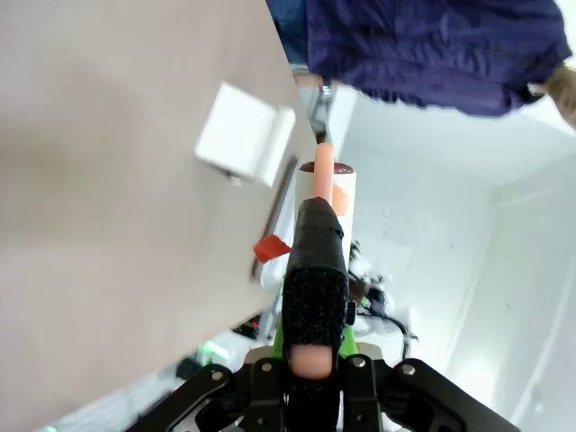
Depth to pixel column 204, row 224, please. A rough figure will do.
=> around 19 inches
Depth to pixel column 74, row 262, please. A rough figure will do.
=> around 10 inches
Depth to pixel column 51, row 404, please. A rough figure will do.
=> around 9 inches
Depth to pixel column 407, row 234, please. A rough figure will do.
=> around 165 inches
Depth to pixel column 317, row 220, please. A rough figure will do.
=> around 5 inches
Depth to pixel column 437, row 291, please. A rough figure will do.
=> around 156 inches
